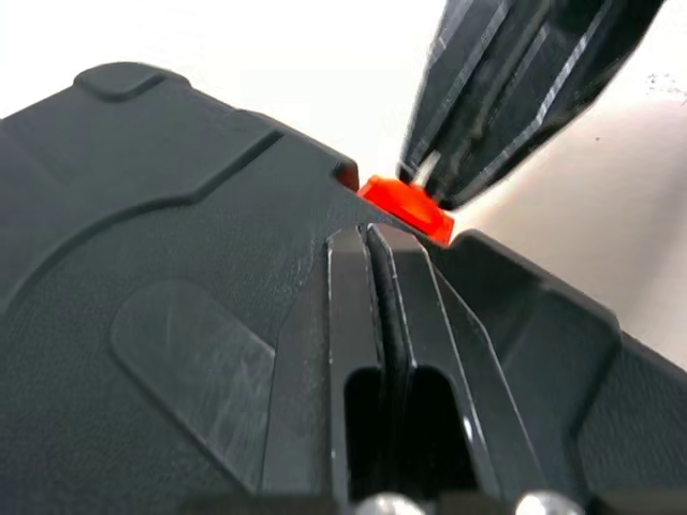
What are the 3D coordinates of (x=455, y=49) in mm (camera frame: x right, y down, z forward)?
(24, -45, 91)

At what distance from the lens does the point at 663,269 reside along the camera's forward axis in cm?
17.0

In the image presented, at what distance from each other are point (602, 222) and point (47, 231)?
205mm

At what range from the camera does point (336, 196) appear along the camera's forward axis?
0.116 meters

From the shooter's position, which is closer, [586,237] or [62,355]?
[62,355]

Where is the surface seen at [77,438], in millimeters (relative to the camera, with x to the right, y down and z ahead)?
(-50, 34, 78)

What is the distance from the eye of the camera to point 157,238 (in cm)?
10.6

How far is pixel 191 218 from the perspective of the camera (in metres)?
0.110

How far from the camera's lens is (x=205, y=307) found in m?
0.094

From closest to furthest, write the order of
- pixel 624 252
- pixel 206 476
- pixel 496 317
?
1. pixel 206 476
2. pixel 496 317
3. pixel 624 252

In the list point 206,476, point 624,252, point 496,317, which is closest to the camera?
point 206,476

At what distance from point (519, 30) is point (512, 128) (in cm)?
1.9

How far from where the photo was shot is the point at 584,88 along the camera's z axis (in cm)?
8.8

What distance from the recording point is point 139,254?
0.337ft

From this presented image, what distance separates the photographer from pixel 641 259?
0.173 metres

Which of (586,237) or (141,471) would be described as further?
(586,237)

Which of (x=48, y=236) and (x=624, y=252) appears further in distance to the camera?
(x=624, y=252)

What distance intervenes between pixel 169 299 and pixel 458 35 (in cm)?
8.6

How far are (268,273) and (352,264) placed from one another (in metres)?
0.032

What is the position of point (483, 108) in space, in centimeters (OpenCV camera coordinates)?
(3.0, -3.3, 9.2)

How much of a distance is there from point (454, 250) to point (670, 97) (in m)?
0.211

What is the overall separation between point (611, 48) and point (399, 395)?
0.082 metres

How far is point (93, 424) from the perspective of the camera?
0.079 m
